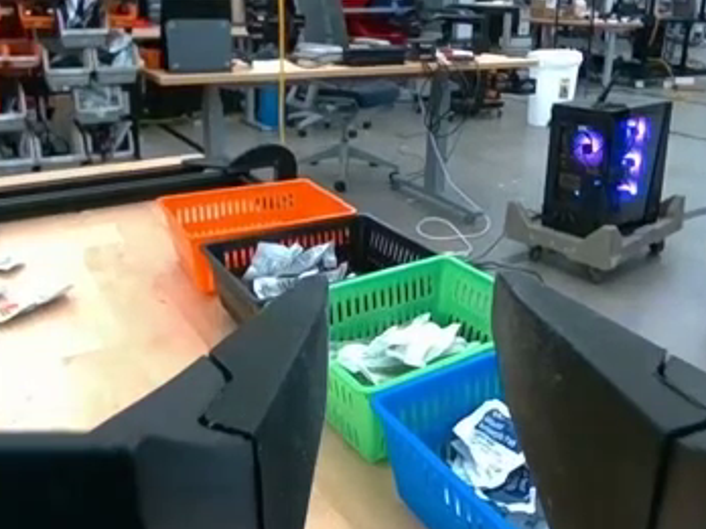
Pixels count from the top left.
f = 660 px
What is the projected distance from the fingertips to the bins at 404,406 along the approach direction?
Estimated 169 mm.
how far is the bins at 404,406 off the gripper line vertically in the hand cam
Jog 160 mm down.
